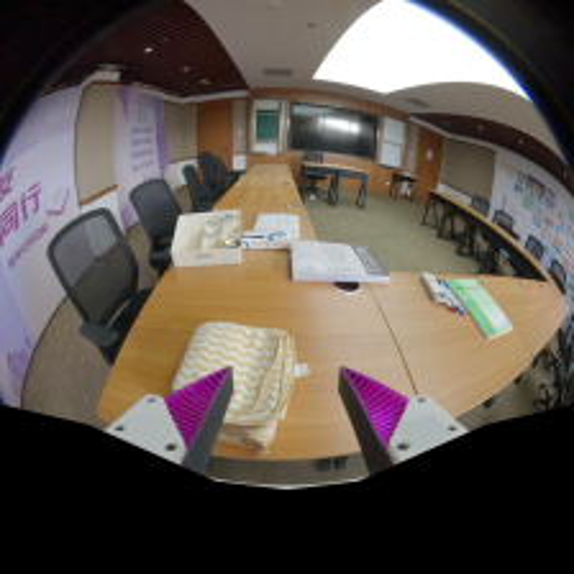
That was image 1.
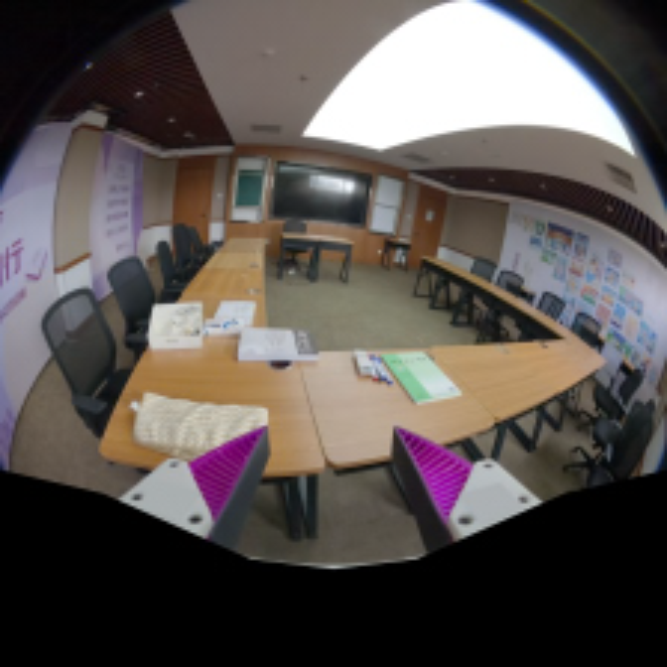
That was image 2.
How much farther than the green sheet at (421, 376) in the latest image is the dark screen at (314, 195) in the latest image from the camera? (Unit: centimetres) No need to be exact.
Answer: 443 cm
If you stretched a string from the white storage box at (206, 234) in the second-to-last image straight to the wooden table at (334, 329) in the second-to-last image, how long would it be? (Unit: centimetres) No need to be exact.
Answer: 46 cm
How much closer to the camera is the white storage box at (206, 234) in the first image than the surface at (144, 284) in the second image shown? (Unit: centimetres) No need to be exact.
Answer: 84 cm
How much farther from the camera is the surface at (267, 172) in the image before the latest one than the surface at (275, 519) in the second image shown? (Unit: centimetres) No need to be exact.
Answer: 126 cm
